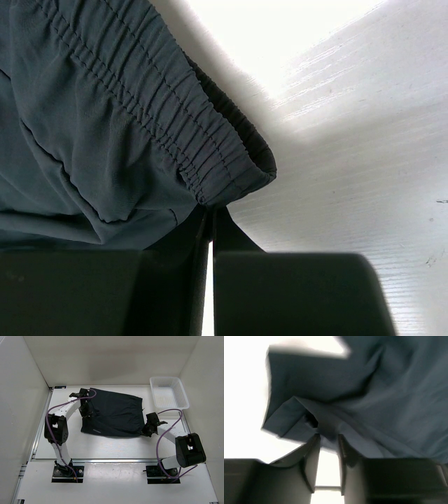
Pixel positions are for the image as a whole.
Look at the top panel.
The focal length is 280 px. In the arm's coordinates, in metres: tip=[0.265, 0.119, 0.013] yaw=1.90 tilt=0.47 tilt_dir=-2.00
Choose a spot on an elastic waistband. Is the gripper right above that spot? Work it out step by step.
Elastic waistband: pixel (210, 140)
Going straight down, the gripper lands at: (215, 197)
Error right in the image: about 0.002 m
Error up in the image: about 0.040 m
Image right, in the arm's axes = (cos(yaw), sin(yaw)) = (cos(1.90), sin(1.90)) = (-0.323, 0.946)
Image up, in the arm's axes = (-sin(yaw), cos(yaw)) = (-0.946, -0.323)
Move = error right * image right + error up * image up = 0.002 * (-0.323, 0.946) + 0.040 * (-0.946, -0.323) = (-0.038, -0.011) m
New position = tip + move = (0.265, 0.119) + (-0.038, -0.011) = (0.227, 0.108) m
Distance to move = sqrt((-0.038)^2 + (-0.011)^2) = 0.040 m
Lined up (within 0.02 m)? 0.040 >= 0.02, so no
